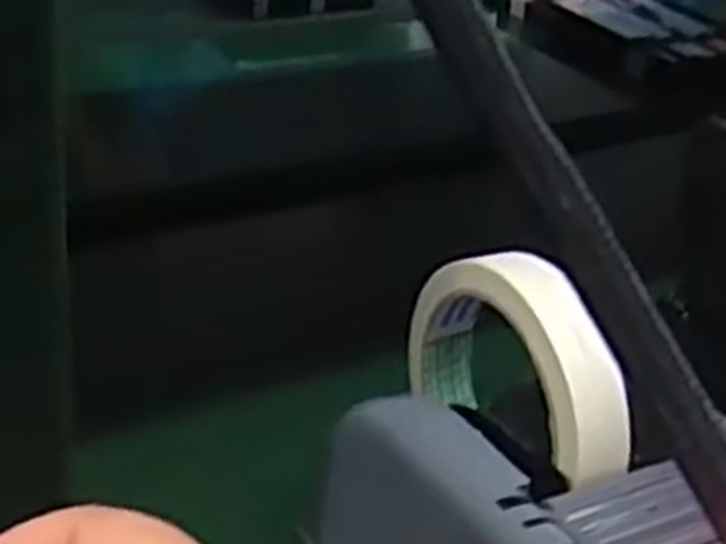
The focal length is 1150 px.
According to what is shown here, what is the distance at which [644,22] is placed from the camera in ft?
3.897

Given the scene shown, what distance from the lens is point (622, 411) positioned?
350 millimetres

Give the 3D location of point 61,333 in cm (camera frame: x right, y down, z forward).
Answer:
(-7.7, 1.6, 30.0)

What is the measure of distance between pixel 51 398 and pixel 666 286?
0.293m

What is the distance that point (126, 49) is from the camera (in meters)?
1.147

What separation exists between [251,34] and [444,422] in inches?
31.57

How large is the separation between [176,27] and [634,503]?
2.997 feet

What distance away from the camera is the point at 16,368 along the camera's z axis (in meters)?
0.298

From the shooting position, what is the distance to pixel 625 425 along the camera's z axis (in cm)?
35.0

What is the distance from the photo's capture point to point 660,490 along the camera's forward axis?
1.127ft

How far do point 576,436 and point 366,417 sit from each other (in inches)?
2.82

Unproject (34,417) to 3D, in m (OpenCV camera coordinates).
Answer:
(-0.085, 0.038, 0.304)

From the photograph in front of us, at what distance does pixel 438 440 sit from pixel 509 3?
96.0 centimetres

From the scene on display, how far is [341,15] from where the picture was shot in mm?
1125

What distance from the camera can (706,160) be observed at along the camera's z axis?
0.465m

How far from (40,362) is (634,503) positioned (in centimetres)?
17.2

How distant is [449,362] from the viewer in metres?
0.424

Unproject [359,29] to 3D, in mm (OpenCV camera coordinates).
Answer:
(-4, -239, 1130)
